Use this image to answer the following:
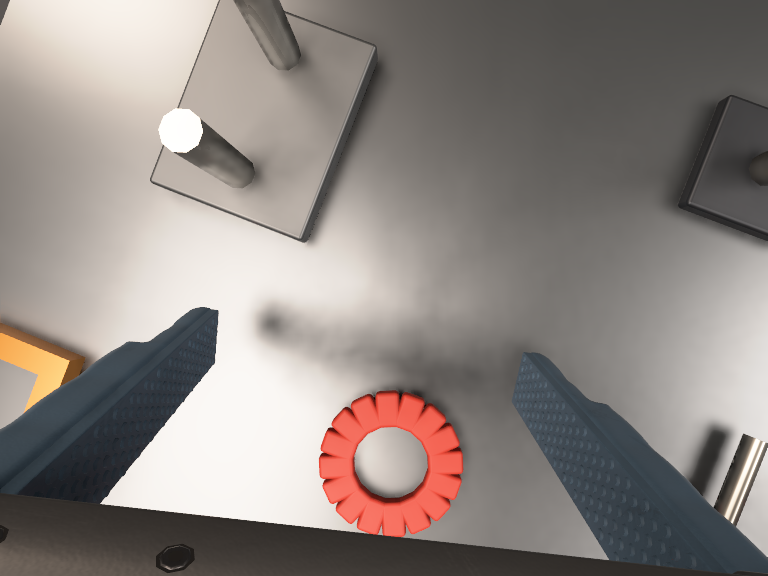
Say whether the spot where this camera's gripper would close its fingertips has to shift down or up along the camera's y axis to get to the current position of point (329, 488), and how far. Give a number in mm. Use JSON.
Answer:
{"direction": "down", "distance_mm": 68}

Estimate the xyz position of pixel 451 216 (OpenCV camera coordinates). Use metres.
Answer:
(0.034, -0.036, 0.240)

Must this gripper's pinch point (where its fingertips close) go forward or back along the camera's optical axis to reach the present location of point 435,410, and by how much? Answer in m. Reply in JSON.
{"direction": "forward", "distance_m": 0.026}

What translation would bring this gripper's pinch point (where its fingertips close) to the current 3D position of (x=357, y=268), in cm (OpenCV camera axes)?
(-0.7, -3.9, 3.6)

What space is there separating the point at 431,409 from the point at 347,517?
0.066 metres

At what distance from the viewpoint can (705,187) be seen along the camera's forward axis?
0.225 meters

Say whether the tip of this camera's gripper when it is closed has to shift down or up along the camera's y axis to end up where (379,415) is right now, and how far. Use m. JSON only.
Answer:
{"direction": "down", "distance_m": 0.032}

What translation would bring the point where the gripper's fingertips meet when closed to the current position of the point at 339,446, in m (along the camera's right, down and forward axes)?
(-0.016, 0.047, 0.028)

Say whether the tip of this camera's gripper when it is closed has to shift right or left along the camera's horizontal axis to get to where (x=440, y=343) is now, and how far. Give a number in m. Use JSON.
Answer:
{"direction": "right", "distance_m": 0.034}

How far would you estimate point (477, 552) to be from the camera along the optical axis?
73 millimetres

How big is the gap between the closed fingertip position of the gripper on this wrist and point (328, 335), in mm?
43

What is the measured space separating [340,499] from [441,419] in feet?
0.205

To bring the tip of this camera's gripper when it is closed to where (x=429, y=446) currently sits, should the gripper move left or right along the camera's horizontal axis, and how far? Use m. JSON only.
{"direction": "right", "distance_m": 0.028}

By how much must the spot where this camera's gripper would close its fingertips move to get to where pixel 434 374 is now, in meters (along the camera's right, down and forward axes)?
(0.031, 0.013, 0.034)

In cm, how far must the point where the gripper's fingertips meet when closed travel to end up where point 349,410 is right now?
4.4

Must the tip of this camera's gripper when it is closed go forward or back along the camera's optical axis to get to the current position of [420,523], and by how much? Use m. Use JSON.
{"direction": "forward", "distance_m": 0.026}

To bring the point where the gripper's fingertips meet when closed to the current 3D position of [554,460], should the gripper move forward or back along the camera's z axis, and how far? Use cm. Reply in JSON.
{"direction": "back", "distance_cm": 4.3}

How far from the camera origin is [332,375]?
9.53 inches

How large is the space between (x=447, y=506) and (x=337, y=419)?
6.7 cm

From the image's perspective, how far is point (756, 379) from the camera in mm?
234
